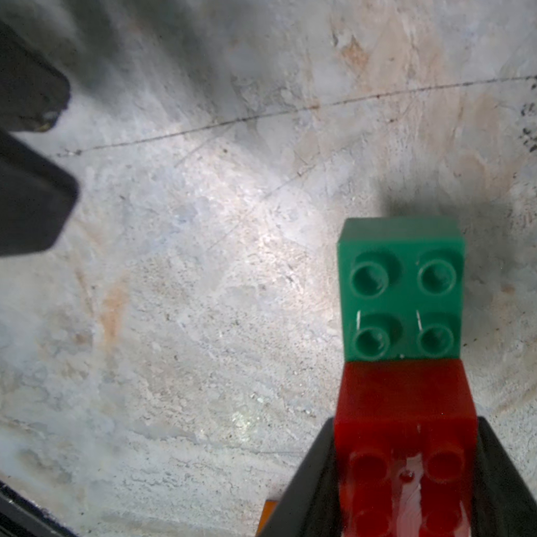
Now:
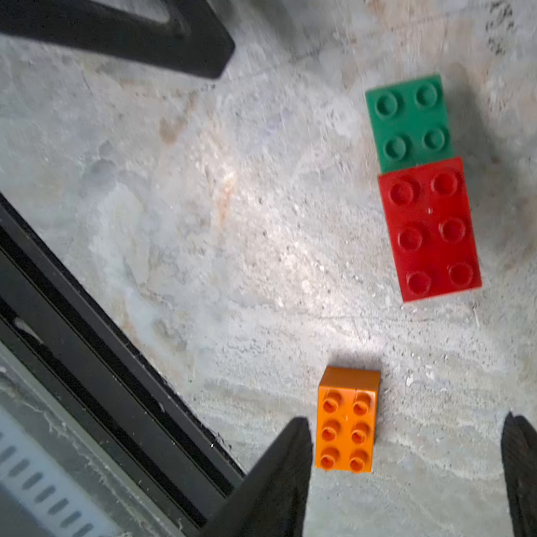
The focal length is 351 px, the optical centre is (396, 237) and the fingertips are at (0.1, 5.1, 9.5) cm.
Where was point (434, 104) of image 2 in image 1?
[449, 288]
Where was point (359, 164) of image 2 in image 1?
[316, 280]
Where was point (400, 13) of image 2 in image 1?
[393, 73]
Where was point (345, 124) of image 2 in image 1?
[298, 227]
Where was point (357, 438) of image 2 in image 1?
out of view
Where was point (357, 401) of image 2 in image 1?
out of view
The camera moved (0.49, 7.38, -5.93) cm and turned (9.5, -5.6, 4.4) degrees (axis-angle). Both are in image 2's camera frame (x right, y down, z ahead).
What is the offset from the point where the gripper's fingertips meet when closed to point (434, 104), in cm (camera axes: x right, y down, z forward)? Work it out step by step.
Same point in image 1: (449, 288)
Lens distortion: small
With the camera's turn undone = (449, 288) rotated by (-9.5, 5.6, -4.4) degrees = (494, 345)
Parallax in y = 345 - 104 = 241 px
Pixels from centre = 345 - 237 = 108 px
Depth = (focal length * move down - pixels from centre * move ahead) / parallax = (351 * 7.38 - 108 * (-5.93)) / 241 = (2590.38 - (-640.44)) / 241 = 3230.82 / 241 = 13.4 cm
Right of the camera ≈ 1.5 cm
Down from the camera ≈ -4.7 cm
From the fingertips = (right, down, depth) - fingertips = (1.5, -4.7, 13.4) - (0.1, 5.1, 9.5) = (1.4, -9.8, 3.9) cm
If I closed now, would that point be between the fingertips? no
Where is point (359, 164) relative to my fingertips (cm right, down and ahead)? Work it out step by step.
Same point in image 1: (316, 280)
Lens distortion: small
With the camera's turn undone = (316, 280) rotated by (-9.5, 5.6, -4.4) degrees = (355, 344)
Parallax in y = 344 - 164 = 180 px
Pixels from centre = 344 - 237 = 107 px
Depth = (focal length * move down - pixels from centre * move ahead) / parallax = (351 * 7.38 - 107 * (-5.93)) / 180 = (2590.38 - (-634.51)) / 180 = 3224.89 / 180 = 17.9 cm
Right of the camera ≈ -1.9 cm
Down from the camera ≈ -3.5 cm
From the fingertips = (right, down, depth) - fingertips = (-1.9, -3.5, 17.9) - (0.1, 5.1, 9.5) = (-2.0, -8.6, 8.4) cm
If I closed now, would that point be between the fingertips? no
